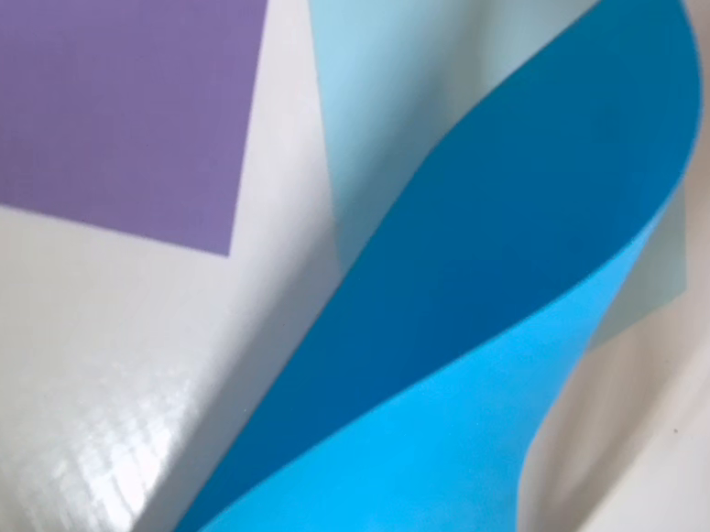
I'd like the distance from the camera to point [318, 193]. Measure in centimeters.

9.9 centimeters

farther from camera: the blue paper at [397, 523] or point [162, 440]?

The blue paper at [397, 523]

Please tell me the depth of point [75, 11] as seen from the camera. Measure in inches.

2.8 inches

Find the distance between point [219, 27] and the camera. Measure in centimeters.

8.4 centimeters

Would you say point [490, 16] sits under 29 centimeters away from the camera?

Yep

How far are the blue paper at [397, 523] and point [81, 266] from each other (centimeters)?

7.2 centimeters

